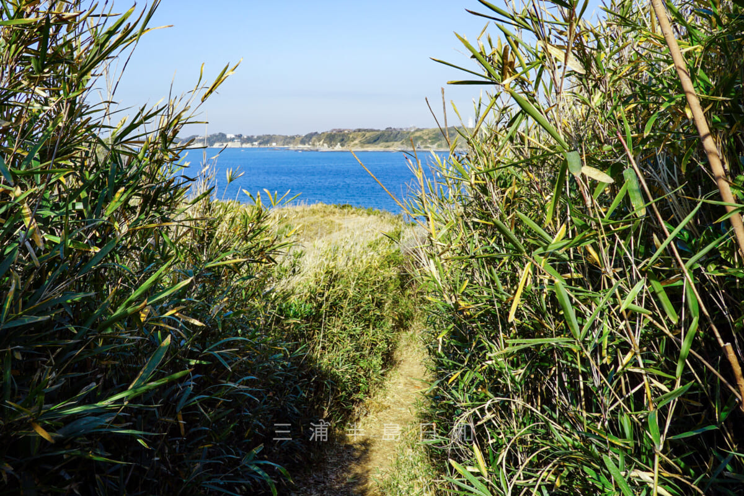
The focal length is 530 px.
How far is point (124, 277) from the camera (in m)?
1.319
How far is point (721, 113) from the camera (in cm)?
100.2
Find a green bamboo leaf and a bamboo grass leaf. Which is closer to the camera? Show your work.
Green bamboo leaf: at (131, 392), depth: about 101.7 cm
Bamboo grass leaf: at (673, 235), depth: about 83.3 cm
Depths: 83.3 < 101.7
Closer to the camera: bamboo grass leaf
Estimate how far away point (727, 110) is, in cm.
99.5
